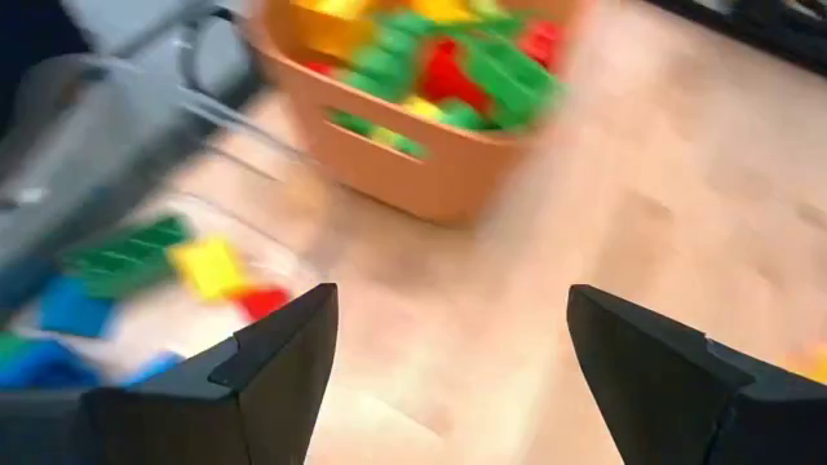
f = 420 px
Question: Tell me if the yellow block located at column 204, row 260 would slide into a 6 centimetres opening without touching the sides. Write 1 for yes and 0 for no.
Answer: 1

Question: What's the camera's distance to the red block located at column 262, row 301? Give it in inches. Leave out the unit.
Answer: 9.9

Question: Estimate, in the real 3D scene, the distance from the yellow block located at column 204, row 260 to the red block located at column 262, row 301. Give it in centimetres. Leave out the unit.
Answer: 4.2

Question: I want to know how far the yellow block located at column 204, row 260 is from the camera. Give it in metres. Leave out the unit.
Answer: 0.249

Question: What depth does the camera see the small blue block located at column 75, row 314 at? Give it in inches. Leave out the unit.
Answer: 9.1

